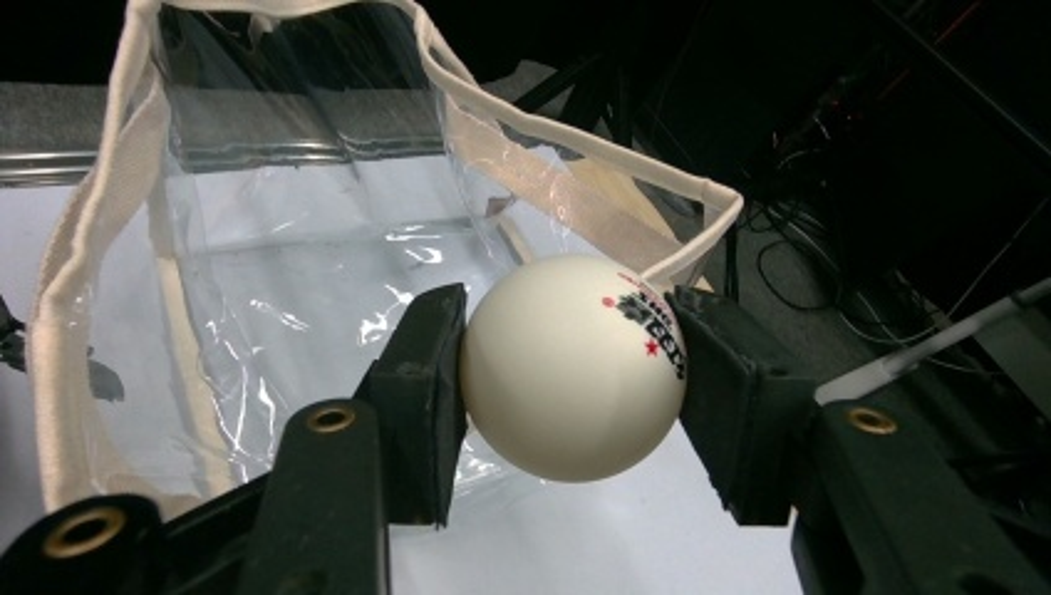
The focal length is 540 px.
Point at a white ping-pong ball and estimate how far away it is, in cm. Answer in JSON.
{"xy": [571, 348], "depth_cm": 8.0}
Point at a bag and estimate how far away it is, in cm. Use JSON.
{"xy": [316, 182], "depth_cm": 40.6}
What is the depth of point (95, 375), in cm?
19.7
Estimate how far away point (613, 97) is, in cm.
144.8
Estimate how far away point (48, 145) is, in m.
1.18
